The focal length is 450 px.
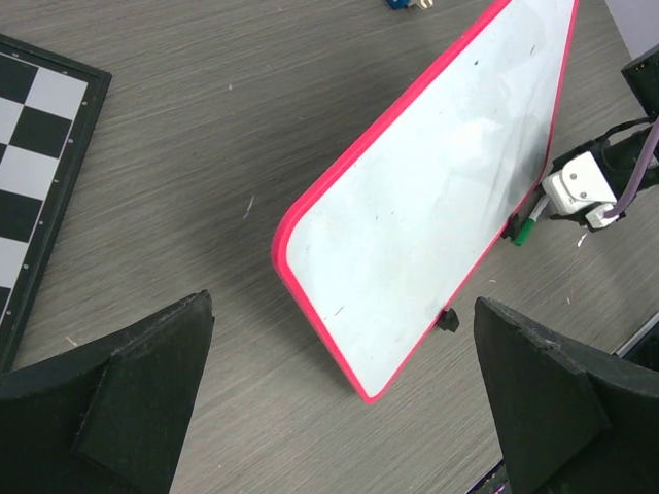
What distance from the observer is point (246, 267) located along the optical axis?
1.397ft

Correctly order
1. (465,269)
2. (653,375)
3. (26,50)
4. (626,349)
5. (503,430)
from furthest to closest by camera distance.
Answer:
(626,349), (465,269), (26,50), (503,430), (653,375)

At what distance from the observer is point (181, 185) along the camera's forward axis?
1.367ft

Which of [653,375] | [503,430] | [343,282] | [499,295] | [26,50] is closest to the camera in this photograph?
[653,375]

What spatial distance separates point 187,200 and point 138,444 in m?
0.341

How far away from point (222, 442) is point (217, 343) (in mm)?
86

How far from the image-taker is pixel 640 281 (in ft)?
2.021

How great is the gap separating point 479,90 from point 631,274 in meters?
0.475

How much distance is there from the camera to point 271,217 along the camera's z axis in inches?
17.39

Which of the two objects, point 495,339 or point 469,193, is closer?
point 495,339

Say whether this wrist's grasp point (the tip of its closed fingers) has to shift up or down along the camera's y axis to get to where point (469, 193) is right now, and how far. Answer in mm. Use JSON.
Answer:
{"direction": "up", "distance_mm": 64}

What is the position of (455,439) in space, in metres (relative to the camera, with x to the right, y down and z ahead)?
(0.137, 0.209, 0.473)

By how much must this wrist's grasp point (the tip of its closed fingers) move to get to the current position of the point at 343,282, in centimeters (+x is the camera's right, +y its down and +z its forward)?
(0.5, 0.3, 12.8)

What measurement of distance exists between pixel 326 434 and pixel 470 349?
0.188 metres

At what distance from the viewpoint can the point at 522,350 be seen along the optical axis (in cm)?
10.5

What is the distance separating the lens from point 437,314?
0.452 metres

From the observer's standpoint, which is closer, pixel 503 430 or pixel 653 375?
pixel 653 375

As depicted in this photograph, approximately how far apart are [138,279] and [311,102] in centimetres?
24.9

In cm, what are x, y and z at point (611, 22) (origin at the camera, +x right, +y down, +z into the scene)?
(45.0, -35.9, 68.6)

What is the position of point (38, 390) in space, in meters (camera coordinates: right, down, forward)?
(-0.045, 0.022, 0.069)

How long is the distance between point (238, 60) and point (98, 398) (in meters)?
0.434

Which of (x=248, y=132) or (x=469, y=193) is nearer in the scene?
(x=469, y=193)

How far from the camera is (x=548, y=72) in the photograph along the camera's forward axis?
0.385m

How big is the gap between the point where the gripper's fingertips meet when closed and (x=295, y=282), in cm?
9.0

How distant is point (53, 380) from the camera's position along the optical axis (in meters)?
0.077

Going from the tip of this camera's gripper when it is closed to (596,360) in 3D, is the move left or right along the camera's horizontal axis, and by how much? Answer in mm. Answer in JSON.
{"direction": "right", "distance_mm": 50}

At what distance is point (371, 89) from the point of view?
506 millimetres
